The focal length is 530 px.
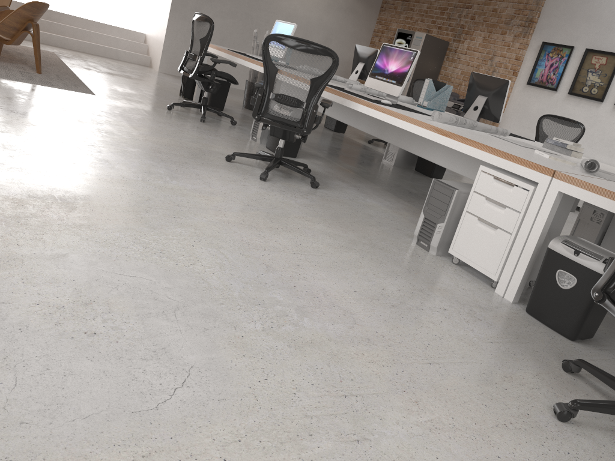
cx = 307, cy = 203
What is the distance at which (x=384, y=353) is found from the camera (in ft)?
6.78

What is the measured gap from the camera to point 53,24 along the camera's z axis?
879 centimetres

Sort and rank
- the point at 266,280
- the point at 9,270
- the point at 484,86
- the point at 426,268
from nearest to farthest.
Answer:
the point at 9,270
the point at 266,280
the point at 426,268
the point at 484,86

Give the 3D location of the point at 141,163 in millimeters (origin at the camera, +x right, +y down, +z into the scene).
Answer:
(-1132, -273, 3627)

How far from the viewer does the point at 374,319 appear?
7.62ft

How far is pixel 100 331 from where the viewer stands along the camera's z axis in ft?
5.61

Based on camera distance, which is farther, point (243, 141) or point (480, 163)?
point (243, 141)

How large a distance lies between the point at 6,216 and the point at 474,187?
2.51m

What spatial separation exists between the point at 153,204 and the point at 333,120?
5.27 metres

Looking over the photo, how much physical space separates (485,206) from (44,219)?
7.80ft

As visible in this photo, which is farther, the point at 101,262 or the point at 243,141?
the point at 243,141

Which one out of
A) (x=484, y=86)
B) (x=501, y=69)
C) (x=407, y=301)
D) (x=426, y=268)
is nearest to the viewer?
(x=407, y=301)

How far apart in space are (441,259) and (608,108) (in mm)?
5176

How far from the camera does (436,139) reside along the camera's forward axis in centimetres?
352

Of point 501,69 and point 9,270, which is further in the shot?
point 501,69

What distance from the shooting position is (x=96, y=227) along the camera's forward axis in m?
2.46

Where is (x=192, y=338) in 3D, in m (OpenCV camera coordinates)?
(-0.39, 0.46, 1.81)

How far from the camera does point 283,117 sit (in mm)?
4052

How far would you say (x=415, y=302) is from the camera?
2.63 m

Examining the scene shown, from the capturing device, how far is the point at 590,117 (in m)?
7.33

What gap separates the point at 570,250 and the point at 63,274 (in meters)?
2.35

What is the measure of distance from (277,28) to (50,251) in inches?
190

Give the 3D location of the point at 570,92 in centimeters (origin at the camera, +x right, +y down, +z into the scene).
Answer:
(374, -159, 757)
